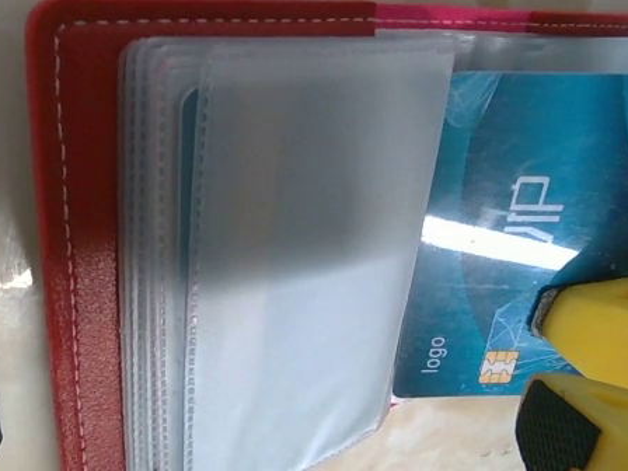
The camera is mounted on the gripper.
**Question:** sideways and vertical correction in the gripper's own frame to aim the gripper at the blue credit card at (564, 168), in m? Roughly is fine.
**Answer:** 0.06 meters right / 0.03 meters up

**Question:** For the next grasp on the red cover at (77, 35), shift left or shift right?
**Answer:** left

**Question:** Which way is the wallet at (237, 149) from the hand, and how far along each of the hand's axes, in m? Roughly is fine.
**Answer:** 0.00 meters left / 0.04 meters up / 0.01 meters forward

